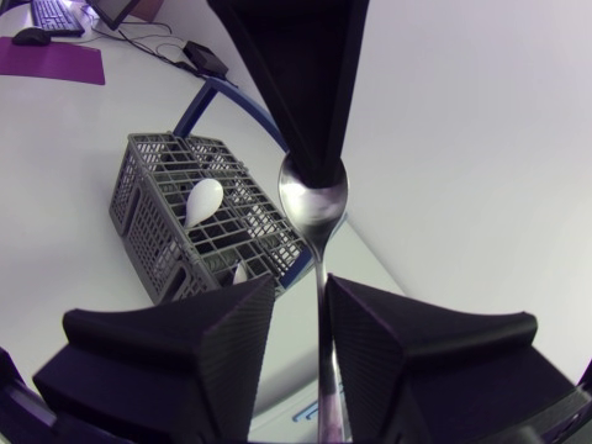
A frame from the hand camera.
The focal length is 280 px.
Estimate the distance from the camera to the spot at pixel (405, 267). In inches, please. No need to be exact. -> The z-distance from the camera to the spot at pixel (405, 267) is 28in.
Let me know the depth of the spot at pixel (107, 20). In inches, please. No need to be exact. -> From the lens, the spot at pixel (107, 20) is about 22in away.
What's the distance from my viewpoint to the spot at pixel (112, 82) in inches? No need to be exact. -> Along the camera's viewing axis, the spot at pixel (112, 82) is 20in out.
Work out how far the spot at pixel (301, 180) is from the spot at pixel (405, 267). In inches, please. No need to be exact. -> The real-world distance between the spot at pixel (301, 180) and the spot at pixel (405, 267) is approximately 26in.
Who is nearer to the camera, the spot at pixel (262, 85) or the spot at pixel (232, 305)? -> Of the spot at pixel (262, 85) and the spot at pixel (232, 305), the shallower in depth is the spot at pixel (232, 305).
